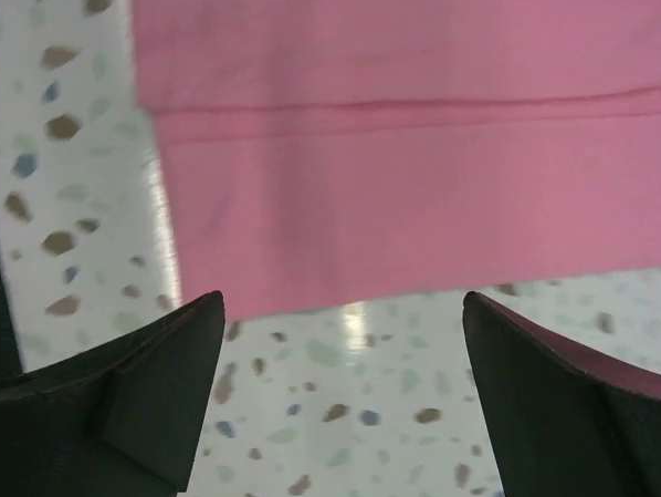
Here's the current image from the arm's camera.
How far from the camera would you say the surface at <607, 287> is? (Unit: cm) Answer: Depth: 33.2 centimetres.
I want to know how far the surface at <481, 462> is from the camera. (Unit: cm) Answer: It's about 33.8 centimetres away.
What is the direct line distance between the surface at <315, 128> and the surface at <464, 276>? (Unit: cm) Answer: I'd say 14.9 centimetres.
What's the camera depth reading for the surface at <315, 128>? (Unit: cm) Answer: It's 28.6 centimetres away.
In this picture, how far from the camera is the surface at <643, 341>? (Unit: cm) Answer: Close to 34.3 centimetres.
